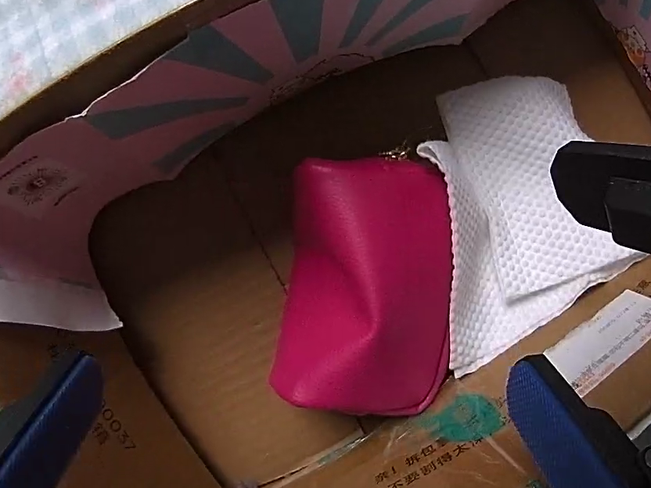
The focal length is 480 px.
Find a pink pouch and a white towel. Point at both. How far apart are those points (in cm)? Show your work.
Pink pouch: pixel (365, 328), depth ≈ 16.1 cm
White towel: pixel (526, 260), depth ≈ 19.0 cm
Gap across the image ≈ 7.5 cm
Depth gap = 19.0 − 16.1 = 2.9 cm
Total distance = √(gap across the image² + depth gap²) = √(7.5² + 2.9²) = 8.0 cm
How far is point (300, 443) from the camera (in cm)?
20.4
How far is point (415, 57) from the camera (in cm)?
21.4
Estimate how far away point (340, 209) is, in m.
0.17
